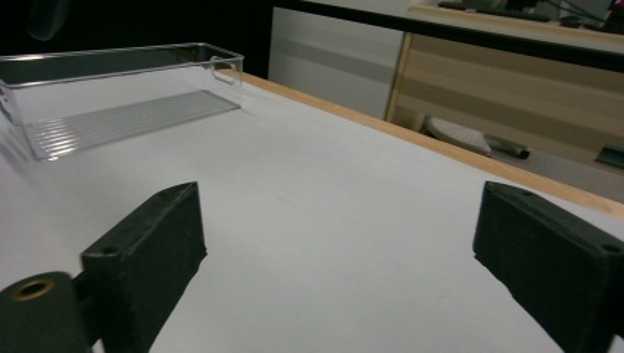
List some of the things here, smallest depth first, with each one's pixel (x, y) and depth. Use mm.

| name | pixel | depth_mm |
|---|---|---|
| wooden desk | [328, 228] | 265 |
| clear plastic bin | [62, 103] | 373 |
| wooden desk | [571, 111] | 1141 |

